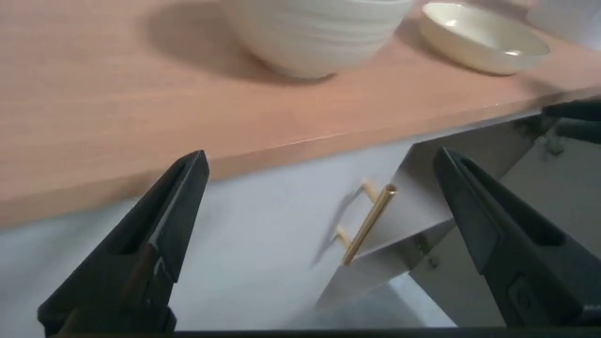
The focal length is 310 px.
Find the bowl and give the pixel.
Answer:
[315,34]

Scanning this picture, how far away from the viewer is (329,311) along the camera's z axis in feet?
3.004
